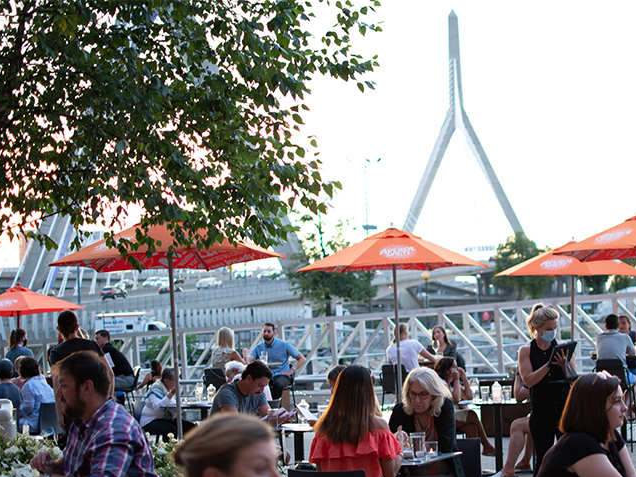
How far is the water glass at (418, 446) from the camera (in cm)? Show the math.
Edges: (418, 432), (418, 457)
Physical span: about 17.1 cm
Span in the image = 457 - 432 = 25 px
Focal length: about 860 px
Depth = focal length * physical span / span in the image = 860 * 17.1 / 25 = 588.2 cm
